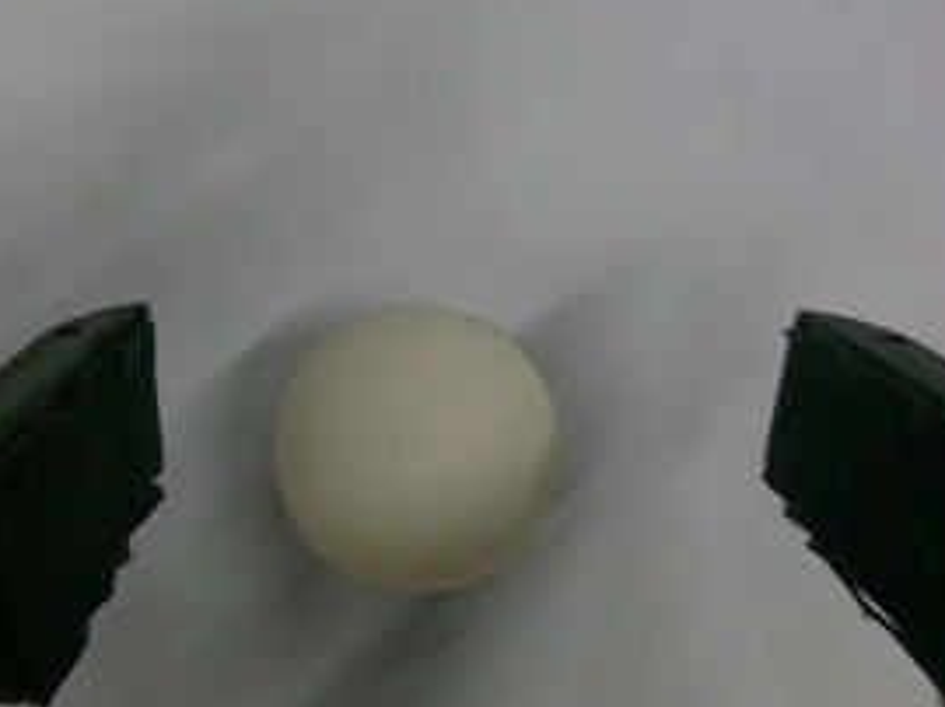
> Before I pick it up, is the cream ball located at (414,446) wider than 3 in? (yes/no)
no
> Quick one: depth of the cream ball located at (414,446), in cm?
roughly 9.2 cm
